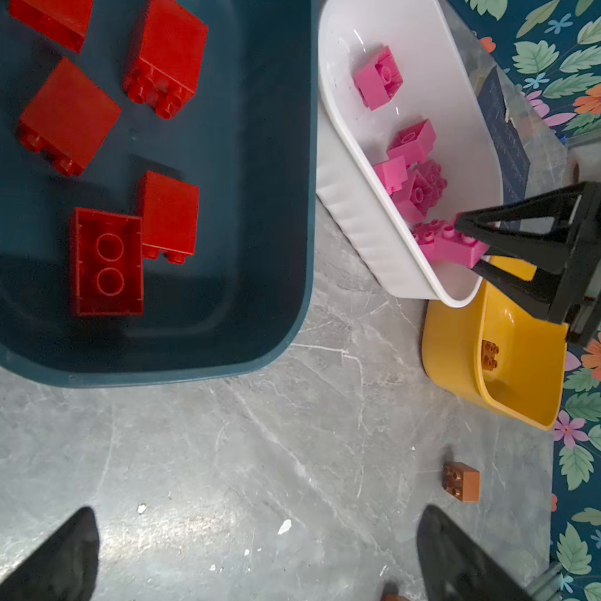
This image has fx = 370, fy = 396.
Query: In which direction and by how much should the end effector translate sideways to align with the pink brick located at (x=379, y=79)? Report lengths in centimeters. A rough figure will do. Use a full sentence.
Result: The lateral shift required before the jaws line up with the pink brick located at (x=379, y=79) is 9 centimeters right.
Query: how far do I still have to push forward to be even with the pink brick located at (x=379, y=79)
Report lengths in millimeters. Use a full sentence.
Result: The pink brick located at (x=379, y=79) lies ahead of the gripper tips, along the gripper axis, by 296 millimeters.
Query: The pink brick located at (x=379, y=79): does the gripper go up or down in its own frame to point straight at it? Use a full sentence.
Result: To aim directly at the pink brick located at (x=379, y=79), the end effector must shift, in its own frame, up.
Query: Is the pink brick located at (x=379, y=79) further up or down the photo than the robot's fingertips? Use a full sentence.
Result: The pink brick located at (x=379, y=79) is further up in the photo.
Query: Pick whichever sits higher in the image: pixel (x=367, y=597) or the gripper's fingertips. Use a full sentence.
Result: In the image, the gripper's fingertips appear higher than pixel (x=367, y=597).
